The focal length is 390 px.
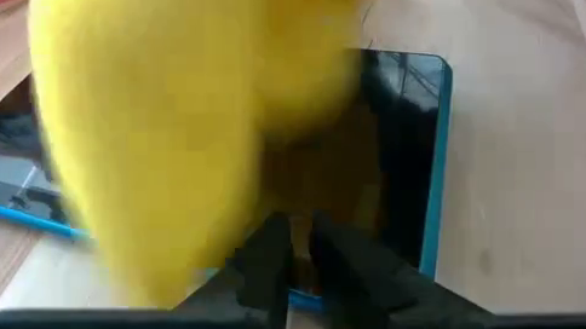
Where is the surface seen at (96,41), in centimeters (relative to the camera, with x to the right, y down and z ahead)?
(-3.7, -2.3, 7.0)

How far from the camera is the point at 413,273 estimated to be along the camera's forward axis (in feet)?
0.233

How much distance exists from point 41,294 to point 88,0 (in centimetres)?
9.1

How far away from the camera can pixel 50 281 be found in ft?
0.375

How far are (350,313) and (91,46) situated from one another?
69mm

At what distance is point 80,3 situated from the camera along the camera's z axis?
0.068 metres

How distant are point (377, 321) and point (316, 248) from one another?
36 millimetres

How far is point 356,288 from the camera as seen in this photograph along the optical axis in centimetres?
7.0

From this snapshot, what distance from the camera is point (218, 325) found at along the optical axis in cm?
3.4

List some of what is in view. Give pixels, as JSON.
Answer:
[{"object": "cloth", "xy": [179, 96]}]

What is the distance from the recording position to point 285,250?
0.264ft

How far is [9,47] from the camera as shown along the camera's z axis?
0.648 ft

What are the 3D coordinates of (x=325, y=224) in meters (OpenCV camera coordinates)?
(0.008, 0.014, 0.096)

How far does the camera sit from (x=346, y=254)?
0.078m

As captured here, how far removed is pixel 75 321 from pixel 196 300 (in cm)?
2.7
